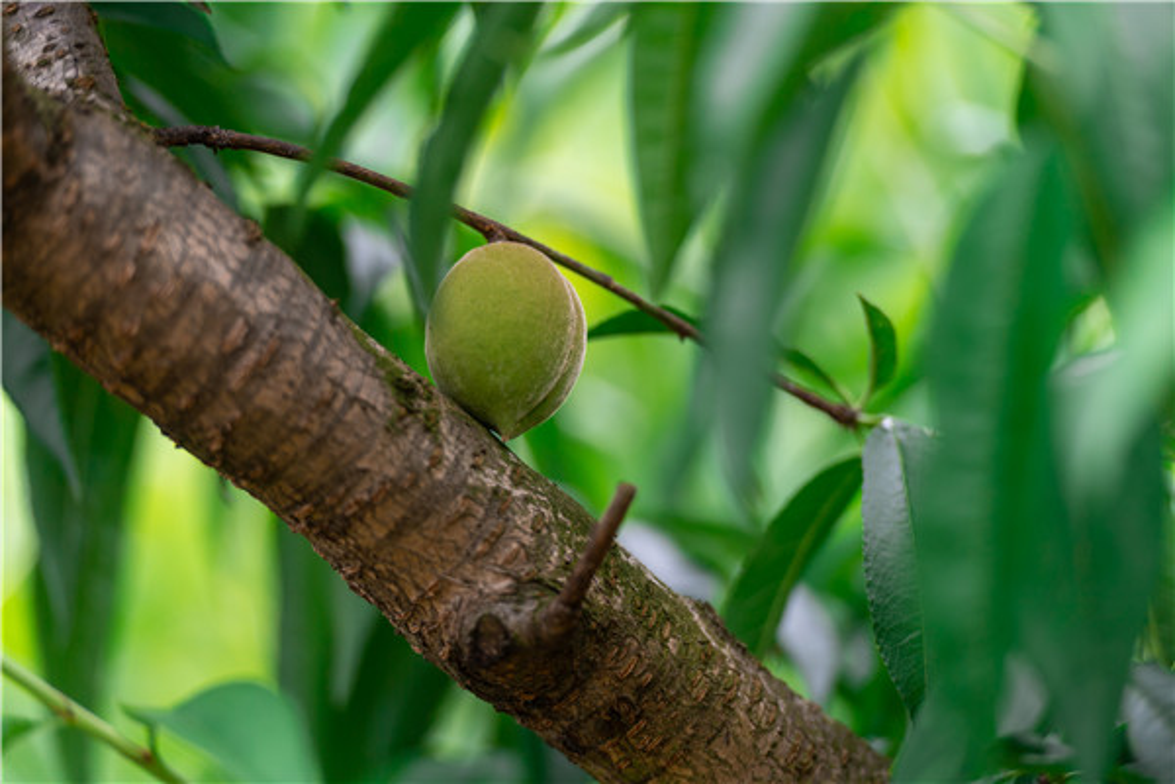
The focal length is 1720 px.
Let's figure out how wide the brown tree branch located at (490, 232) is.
0.2 inches.
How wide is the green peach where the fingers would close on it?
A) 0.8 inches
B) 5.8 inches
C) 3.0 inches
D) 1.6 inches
D
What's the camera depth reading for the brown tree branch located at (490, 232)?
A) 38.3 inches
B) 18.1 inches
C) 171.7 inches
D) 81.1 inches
B
